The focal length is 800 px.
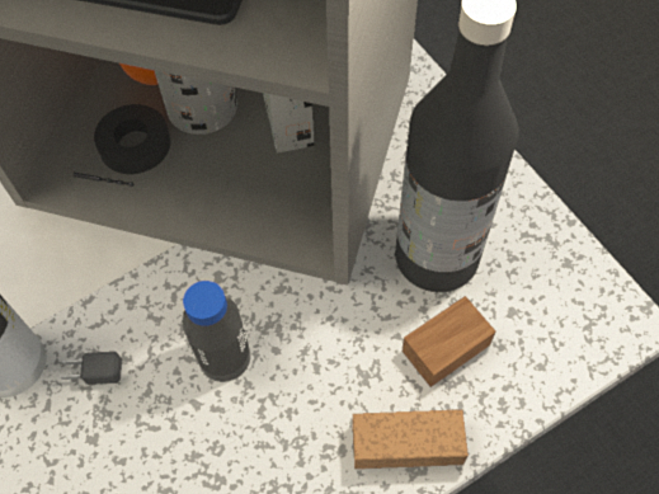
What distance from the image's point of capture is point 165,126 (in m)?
0.754

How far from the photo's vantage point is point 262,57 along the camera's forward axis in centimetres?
49.8

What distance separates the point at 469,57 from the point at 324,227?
0.904ft

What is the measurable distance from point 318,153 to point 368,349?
0.199m

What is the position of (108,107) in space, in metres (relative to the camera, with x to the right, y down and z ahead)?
(-0.218, -0.138, 0.790)

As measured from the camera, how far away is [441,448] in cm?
60.6

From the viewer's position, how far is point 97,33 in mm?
510

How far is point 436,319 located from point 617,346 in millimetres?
158

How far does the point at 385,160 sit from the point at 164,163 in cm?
21.0

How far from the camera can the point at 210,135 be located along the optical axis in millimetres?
771

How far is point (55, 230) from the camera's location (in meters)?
0.738

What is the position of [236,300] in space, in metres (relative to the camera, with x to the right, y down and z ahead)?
(-0.081, 0.046, 0.701)

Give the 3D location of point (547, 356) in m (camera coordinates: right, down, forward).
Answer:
(0.182, 0.091, 0.670)

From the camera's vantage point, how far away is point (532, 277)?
70.6 centimetres

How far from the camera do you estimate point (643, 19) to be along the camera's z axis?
2.118 metres

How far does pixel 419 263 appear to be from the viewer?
666mm
